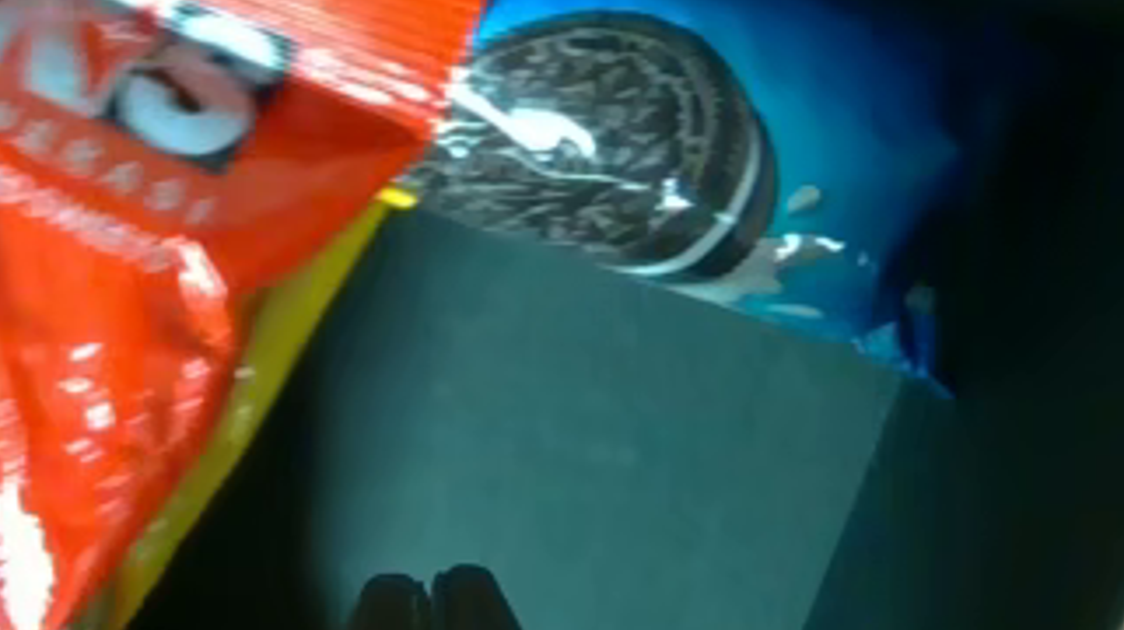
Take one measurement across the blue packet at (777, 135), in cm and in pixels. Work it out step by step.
True size ≈ 5.6 cm
Opposite edges: (478, 34), (952, 194)
Size in pixels = √((952 - 478)² + (194 - 34)²) = 500 px
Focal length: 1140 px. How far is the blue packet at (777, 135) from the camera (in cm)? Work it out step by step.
Depth = focal length · true size / size in pixels = 1140 · 5.6 / 500 = 12.8 cm
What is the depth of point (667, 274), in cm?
13.6
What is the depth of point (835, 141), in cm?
12.3
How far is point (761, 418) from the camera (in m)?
0.173
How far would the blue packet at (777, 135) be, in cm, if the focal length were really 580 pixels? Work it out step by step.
Depth = focal length · true size / size in pixels = 580 · 5.6 / 500 = 6.5 cm
